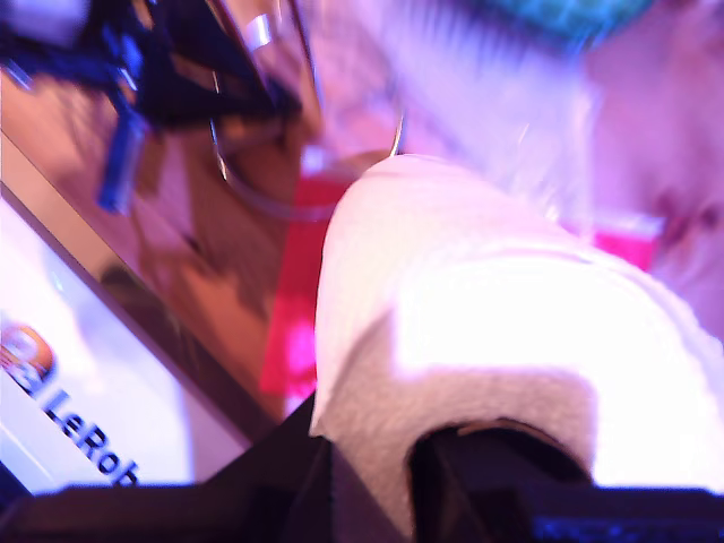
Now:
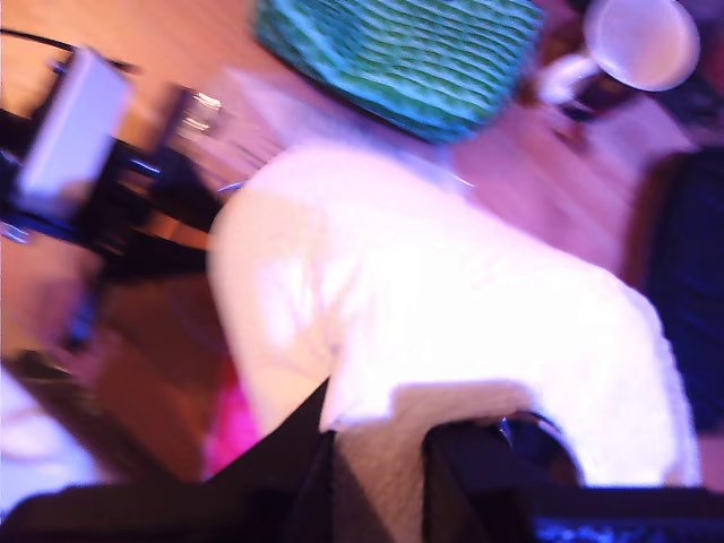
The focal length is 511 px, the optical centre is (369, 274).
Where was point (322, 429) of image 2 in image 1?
on the gripper
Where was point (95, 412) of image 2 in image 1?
[179, 334]
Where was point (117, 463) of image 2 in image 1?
[200, 386]
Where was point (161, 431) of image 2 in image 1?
[243, 359]
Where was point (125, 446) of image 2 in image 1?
[208, 370]
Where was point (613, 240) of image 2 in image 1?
out of view
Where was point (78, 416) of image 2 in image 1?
[163, 338]
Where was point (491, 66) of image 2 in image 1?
out of view
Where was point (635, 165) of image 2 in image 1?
out of view
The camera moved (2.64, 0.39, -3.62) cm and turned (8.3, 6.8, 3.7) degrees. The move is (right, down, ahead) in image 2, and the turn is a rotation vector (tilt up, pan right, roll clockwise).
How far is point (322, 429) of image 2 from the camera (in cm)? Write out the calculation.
Same point in image 1: it moves with the camera, so can't triangulate
Depth by eye ≈ 9.6 cm
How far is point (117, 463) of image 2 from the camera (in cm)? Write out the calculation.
Same point in image 1: (200, 386)
Lens distortion: small
Corrected for the turn = (200, 386) rotated by (-8.3, -6.8, -3.7) degrees = (131, 489)
Disparity in y = 489 - 463 = 26 px
Pixels from centre = 489 - 274 = 215 px
Depth = (focal length · move down - pixels from centre · move ahead) / disparity = (511 · 0.39 - 215 · (-3.62)) / 26 = (199.29 - (-778.3)) / 26 = 977.59 / 26 = 37.6 cm
